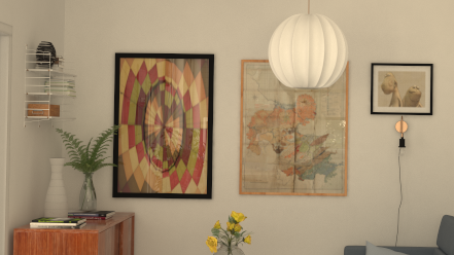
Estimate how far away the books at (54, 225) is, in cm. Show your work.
Edges: (29, 226), (85, 224)
Physical size ≈ 36.8 cm
Size in pixels = √((85 − 29)² + (226 − 224)²) = 56 px
Focal length ≈ 910 px
Distance = focal length × physical size / size in pixels = 910 × 36.8 / 56 = 598.0 cm
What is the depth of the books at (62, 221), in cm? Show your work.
Edges: (31, 222), (84, 221)
Physical size ≈ 35.1 cm
Size in pixels = √((84 − 31)² + (222 − 221)²) = 53 px
Distance = focal length × physical size / size in pixels = 910 × 35.1 / 53 = 602.7 cm
